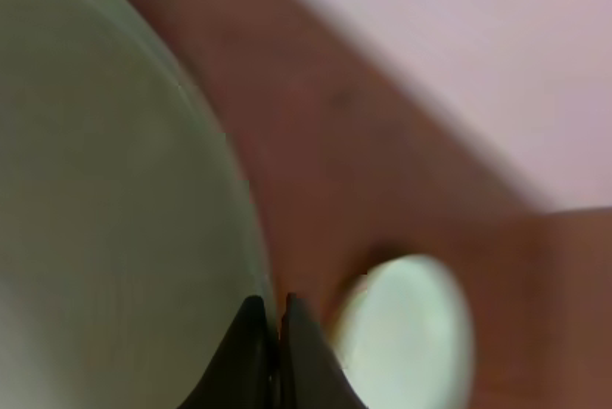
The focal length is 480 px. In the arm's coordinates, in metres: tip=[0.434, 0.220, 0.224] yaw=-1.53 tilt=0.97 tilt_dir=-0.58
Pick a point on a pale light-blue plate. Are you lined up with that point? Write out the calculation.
Pale light-blue plate: pixel (24, 194)
Spot straight below the gripper: (197, 332)
Gap right in the picture ≈ -0.038 m
Gap up in the picture ≈ 0.032 m
Picture right, in the arm's axes = (cos(yaw), sin(yaw)) = (cos(-1.53), sin(-1.53)) = (0.041, -0.999)
Picture up, in the arm's axes = (-sin(yaw), cos(yaw)) = (0.999, 0.041)
Move = gap right × picture right + gap up × picture up = -0.038 × (0.041, -0.999) + 0.032 × (0.999, 0.041) = (0.030, 0.039) m
Goal = tip + move = (0.434, 0.220) + (0.030, 0.039) = (0.464, 0.259) m
Distance to move = √(0.030² + 0.039²) = 0.049 m
Lined up (within 0.02 m)? 0.049 ≥ 0.02, so no
